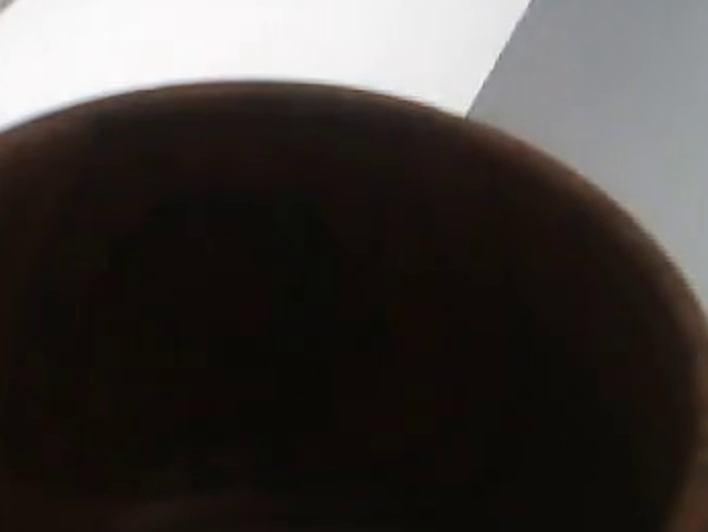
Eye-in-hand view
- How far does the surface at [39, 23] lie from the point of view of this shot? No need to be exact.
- About 0.24 m
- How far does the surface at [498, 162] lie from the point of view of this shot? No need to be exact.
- About 0.11 m
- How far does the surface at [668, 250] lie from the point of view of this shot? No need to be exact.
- About 0.55 m
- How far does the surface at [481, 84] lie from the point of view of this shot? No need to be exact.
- About 0.46 m
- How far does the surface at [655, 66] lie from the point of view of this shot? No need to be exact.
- About 0.54 m
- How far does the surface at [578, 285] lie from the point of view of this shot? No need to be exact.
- About 0.10 m
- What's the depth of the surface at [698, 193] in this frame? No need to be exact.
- About 0.54 m
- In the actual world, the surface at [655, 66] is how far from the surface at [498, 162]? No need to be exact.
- About 0.47 m
